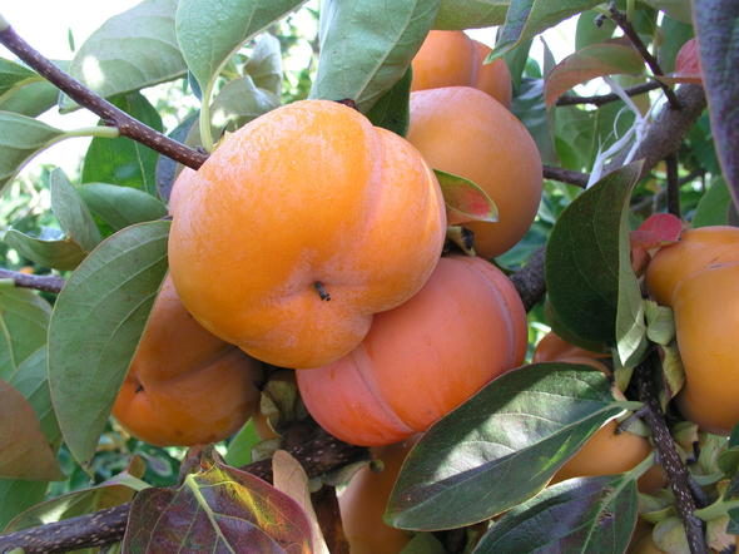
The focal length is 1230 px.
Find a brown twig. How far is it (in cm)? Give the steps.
Position in the image: (643, 53)
Endpoints: (611, 4), (679, 108)
Size in the image = √((679 − 611)² + (108 − 4)²) = 124 px
Real size ≈ 4.8 cm
Depth = focal length × real size ÷ size in the image = 1230 × 4.8 ÷ 124 = 47.6 cm
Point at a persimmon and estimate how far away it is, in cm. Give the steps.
Position in the image: (304, 233)
Endpoints: (187, 306), (422, 158)
Size in the image = √((422 − 187)² + (306 − 158)²) = 278 px
Real size ≈ 8.2 cm
Depth = focal length × real size ÷ size in the image = 1230 × 8.2 ÷ 278 = 36.3 cm
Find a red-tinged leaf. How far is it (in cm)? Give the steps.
Position in the image: (591, 67)
Endpoints: (544, 88), (635, 50)
Size in the image = √((635 − 544)² + (88 − 50)²) = 99 px
Real size ≈ 3.8 cm
Depth = focal length × real size ÷ size in the image = 1230 × 3.8 ÷ 99 = 47.2 cm
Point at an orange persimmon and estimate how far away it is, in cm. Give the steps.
Position in the image: (422, 357)
Endpoints: (322, 425), (515, 290)
Size in the image = √((515 − 322)² + (425 − 290)²) = 236 px
Real size ≈ 7.7 cm
Depth = focal length × real size ÷ size in the image = 1230 × 7.7 ÷ 236 = 40.1 cm
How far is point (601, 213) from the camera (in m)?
0.397
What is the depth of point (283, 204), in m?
0.348
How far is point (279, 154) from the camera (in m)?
0.351
